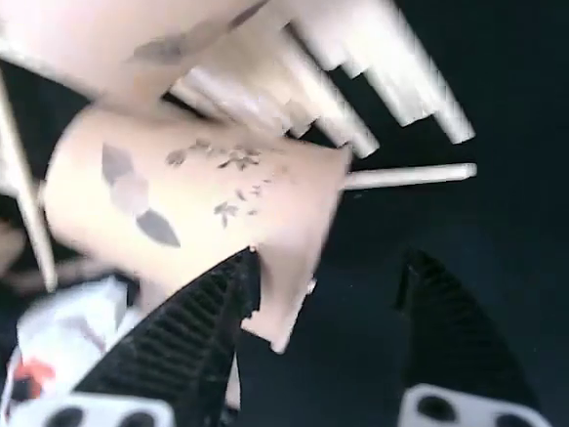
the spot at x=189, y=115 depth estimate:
17.4 centimetres
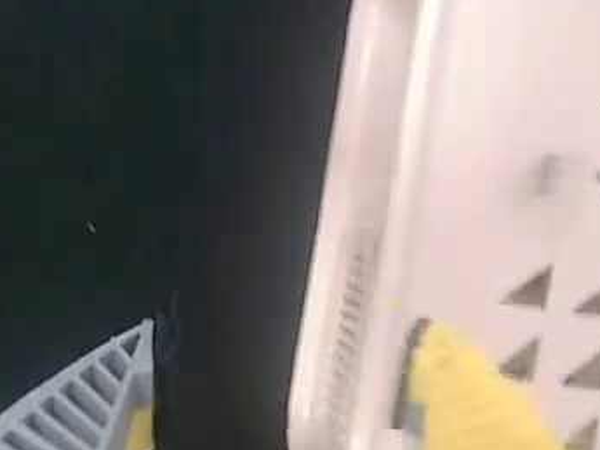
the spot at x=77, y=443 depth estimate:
10.1 centimetres
